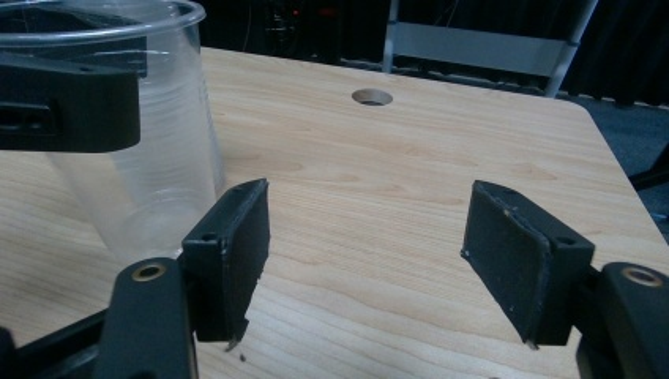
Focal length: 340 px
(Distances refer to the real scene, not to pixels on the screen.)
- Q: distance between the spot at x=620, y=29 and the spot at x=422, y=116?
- The distance is about 197.1 centimeters.
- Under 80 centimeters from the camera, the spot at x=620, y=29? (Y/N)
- N
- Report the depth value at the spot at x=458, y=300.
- About 19.9 centimeters from the camera.
